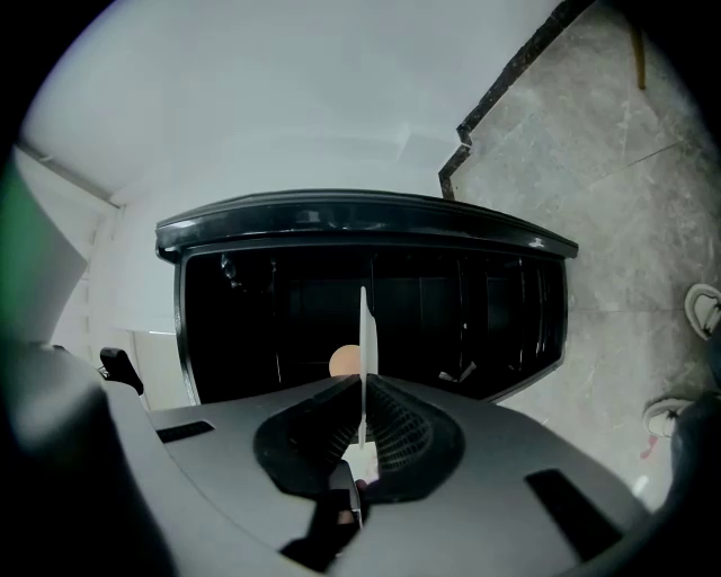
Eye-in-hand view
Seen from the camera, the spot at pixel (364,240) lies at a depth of 0.260 m.
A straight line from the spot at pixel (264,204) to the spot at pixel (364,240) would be 0.157 m long.
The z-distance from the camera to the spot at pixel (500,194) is 0.669 m.
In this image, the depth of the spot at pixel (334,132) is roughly 0.753 m.
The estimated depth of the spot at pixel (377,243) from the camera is 0.267 m.
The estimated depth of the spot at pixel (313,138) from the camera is 0.771 m.
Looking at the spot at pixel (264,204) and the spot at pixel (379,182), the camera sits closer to the spot at pixel (264,204).
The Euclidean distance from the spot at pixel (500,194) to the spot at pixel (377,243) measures 0.905 m.
